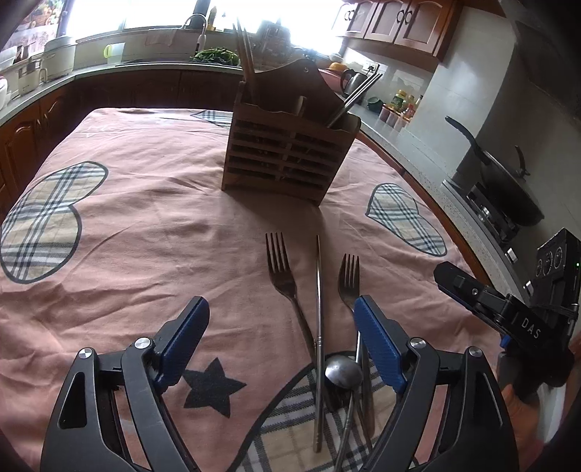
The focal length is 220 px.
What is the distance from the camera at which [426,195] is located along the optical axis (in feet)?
1.61

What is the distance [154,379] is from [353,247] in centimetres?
25.8

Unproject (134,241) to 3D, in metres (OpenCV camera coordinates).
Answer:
(-0.138, 0.003, 0.181)

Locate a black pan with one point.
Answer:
(504, 182)

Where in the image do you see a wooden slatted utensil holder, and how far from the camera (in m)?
(287,159), 0.261 m

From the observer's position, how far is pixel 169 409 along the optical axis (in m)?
0.10

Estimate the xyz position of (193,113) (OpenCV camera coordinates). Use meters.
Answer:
(-0.201, -0.290, 0.436)

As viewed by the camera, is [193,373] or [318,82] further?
[318,82]

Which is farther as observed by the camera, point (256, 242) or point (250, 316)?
point (256, 242)

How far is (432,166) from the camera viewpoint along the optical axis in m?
0.65

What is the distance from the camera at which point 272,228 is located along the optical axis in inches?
9.97

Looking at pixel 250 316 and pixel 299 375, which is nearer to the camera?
pixel 299 375

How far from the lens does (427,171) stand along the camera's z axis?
545 millimetres

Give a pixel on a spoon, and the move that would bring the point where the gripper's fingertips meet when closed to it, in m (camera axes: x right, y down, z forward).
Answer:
(342, 371), offset (0.052, 0.074, 0.025)

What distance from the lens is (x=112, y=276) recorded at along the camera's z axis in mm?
150

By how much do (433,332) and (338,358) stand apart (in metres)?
0.14

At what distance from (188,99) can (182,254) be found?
121.7cm

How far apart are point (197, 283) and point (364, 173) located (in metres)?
0.42

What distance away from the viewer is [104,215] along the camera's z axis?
0.607 ft

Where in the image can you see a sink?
(162, 61)

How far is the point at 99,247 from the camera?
162mm

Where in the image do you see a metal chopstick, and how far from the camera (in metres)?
(319,291), 0.210 metres

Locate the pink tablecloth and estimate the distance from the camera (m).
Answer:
[153, 232], 0.195 m
